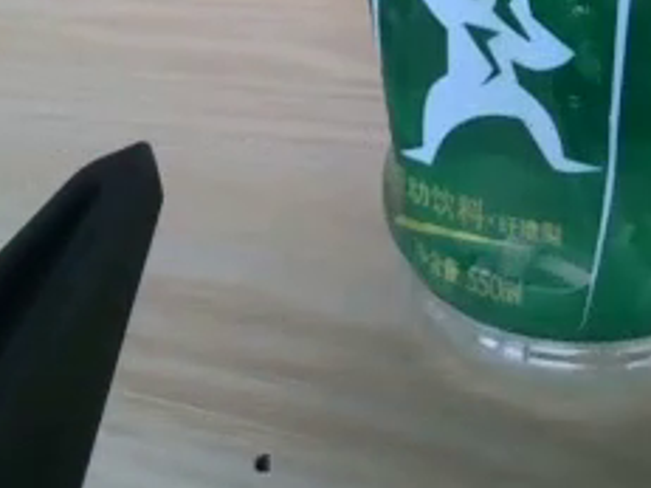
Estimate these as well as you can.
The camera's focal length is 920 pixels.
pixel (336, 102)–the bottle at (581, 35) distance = 13.5 cm
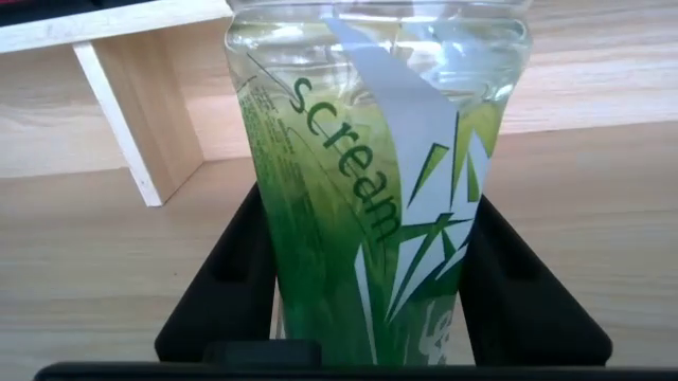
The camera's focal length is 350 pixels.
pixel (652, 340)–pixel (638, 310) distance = 2.0 cm
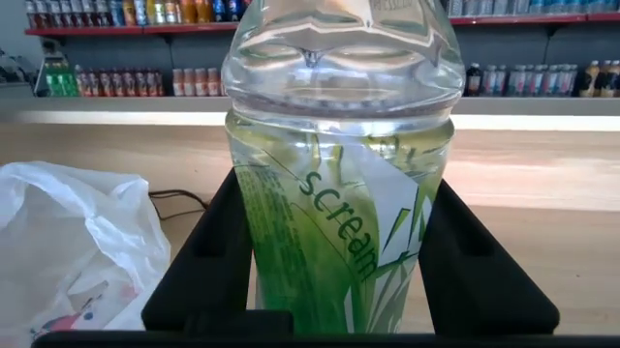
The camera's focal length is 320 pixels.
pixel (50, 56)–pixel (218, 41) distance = 108.4 cm
